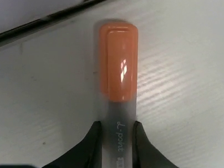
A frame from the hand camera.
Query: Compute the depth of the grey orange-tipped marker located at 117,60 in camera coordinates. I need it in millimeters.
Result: 126 millimeters or so.
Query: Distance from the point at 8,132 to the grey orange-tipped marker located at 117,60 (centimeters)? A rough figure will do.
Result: Just about 9 centimeters.
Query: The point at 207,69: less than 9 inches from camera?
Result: yes
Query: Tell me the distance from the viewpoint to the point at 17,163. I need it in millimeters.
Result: Looks like 149 millimeters.
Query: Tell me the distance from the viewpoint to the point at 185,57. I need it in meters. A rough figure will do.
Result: 0.14 meters or so.
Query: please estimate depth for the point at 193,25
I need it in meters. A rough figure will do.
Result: 0.14 meters.
